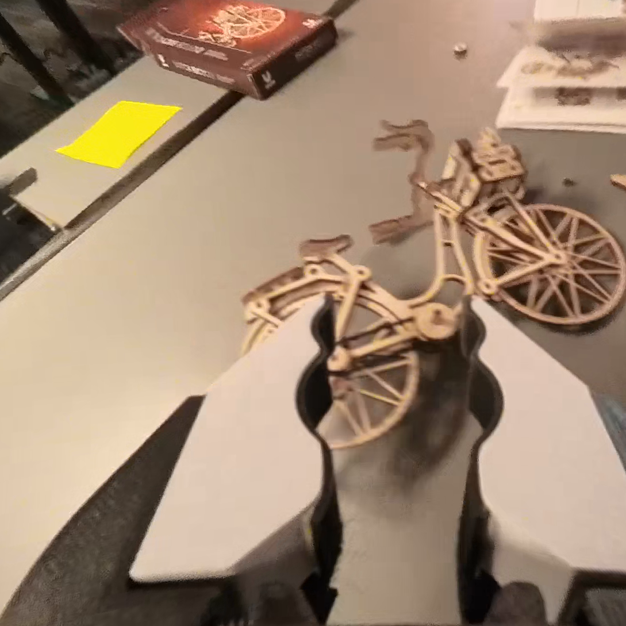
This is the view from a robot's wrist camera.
Depth reading at the spot at x=434, y=138 in inches?

11.6 inches

Estimate how far from the lens the spot at x=615, y=41 is. Give it in inches.

10.1 inches

the depth at the spot at x=413, y=89 in inches?

13.3 inches

Camera distance of the spot at x=54, y=278 in inches?

13.5 inches

The spot at x=200, y=342 closer than the spot at x=312, y=586?

No

If I drew a straight line from the spot at x=200, y=342 to the spot at x=615, y=41, how long would it be in inches?

11.7 inches

how far between the spot at x=434, y=138 and the spot at x=54, y=278
Give it in inches.

10.3 inches

